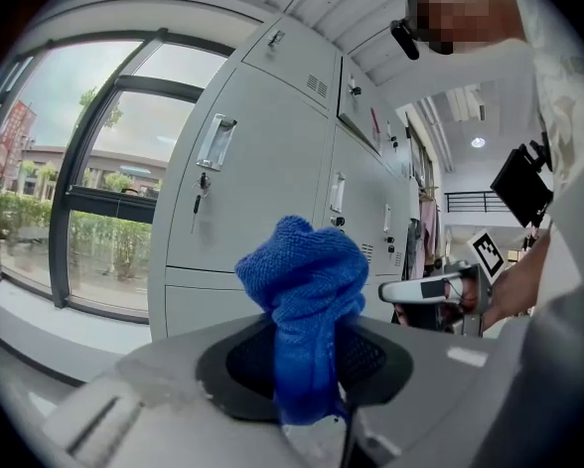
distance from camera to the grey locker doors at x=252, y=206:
10 in
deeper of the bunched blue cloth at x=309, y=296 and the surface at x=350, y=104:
the surface at x=350, y=104
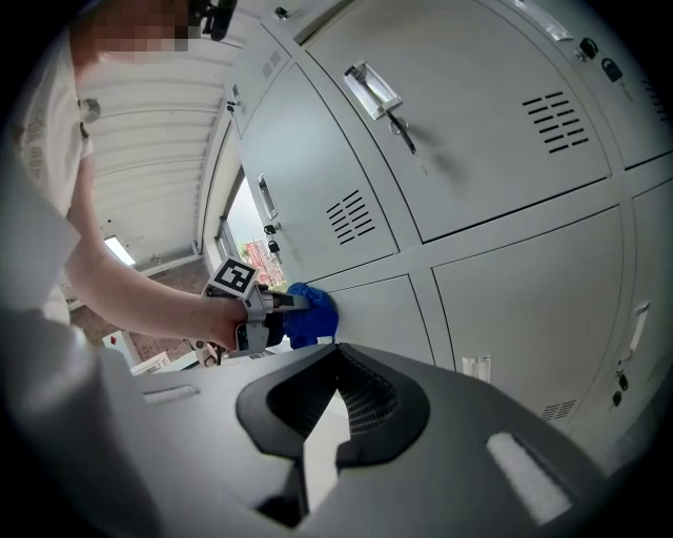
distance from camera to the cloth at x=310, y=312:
12 in
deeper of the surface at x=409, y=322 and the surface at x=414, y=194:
the surface at x=409, y=322
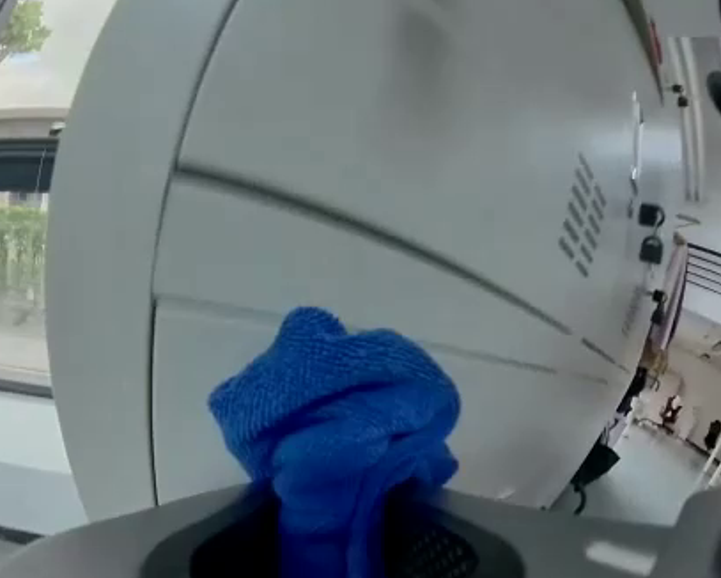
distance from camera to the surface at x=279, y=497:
3 in
